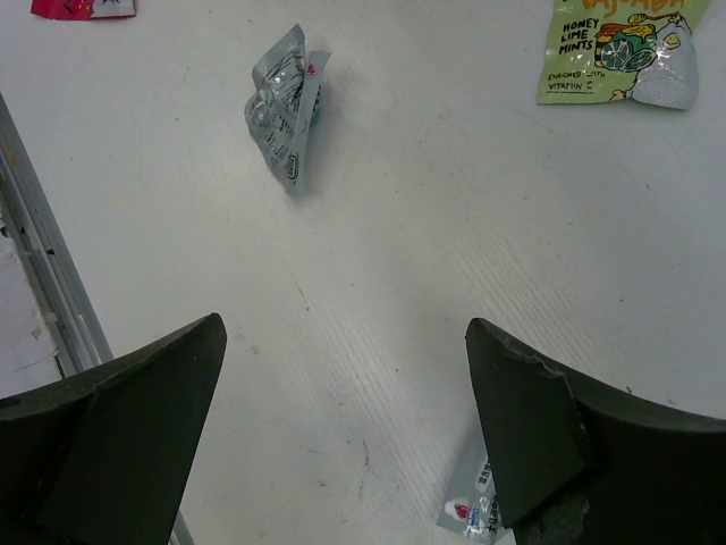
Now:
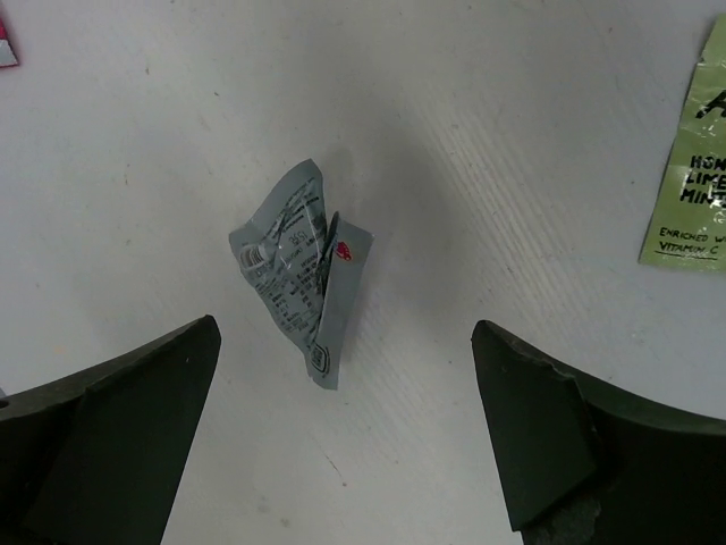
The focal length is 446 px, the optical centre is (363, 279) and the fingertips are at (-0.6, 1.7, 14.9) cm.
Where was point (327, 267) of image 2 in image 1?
[301, 87]
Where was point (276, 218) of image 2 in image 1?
[273, 67]
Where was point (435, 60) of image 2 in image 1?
out of view
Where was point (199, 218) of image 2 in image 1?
[226, 99]
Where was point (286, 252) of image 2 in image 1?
[276, 86]
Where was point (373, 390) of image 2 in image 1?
[337, 221]
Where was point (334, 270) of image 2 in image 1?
[304, 86]
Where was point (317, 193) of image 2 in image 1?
[301, 53]
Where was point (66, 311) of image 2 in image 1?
[123, 175]
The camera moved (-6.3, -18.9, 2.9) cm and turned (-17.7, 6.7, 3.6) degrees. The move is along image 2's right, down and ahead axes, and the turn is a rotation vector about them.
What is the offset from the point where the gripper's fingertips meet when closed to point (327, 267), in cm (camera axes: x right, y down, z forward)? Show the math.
In image 1: (301, 87)
Lens distortion: small
With the camera's turn undone = (301, 87) rotated by (17.7, -6.7, -3.6) degrees = (206, -110)
Parallax in y = -110 - 267 = -377 px
Pixels from centre = -110 - 279 = -389 px
Depth = (focal length × move down - pixels from centre × move ahead) / parallax = (446 × (-18.9) - (-389) × 2.9) / (-377) = (-8429.4 - (-1128.1)) / (-377) = -7301.3 / (-377) = 19.4 cm
Right of the camera = (x - centre x) × depth / focal length = (327 - 363) × 19.4 / 446 = -1.6 cm
Down from the camera = (y - centre y) × depth / focal length = (267 - 279) × 19.4 / 446 = -0.5 cm
From the fingertips = (right, down, depth) - fingertips = (-1.6, -0.5, 19.4) - (-0.6, 1.7, 14.9) = (-1.0, -2.2, 4.5) cm
Would the fingertips close on that exact spot? no
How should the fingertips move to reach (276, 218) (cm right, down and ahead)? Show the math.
In image 1: (273, 67)
Lens distortion: small
With the camera's turn undone = (273, 67) rotated by (17.7, -6.7, -3.6) degrees = (165, -142)
Parallax in y = -142 - 218 = -360 px
Pixels from centre = -142 - 279 = -421 px
Depth = (focal length × move down - pixels from centre × move ahead) / parallax = (446 × (-18.9) - (-421) × 2.9) / (-360) = (-8429.4 - (-1220.9)) / (-360) = -7208.5 / (-360) = 20.0 cm
Right of the camera = (x - centre x) × depth / focal length = (276 - 363) × 20.0 / 446 = -3.9 cm
Down from the camera = (y - centre y) × depth / focal length = (218 - 279) × 20.0 / 446 = -2.7 cm
From the fingertips = (right, down, depth) - fingertips = (-3.9, -2.7, 20.0) - (-0.6, 1.7, 14.9) = (-3.3, -4.4, 5.1) cm
Would the fingertips close on that exact spot? no
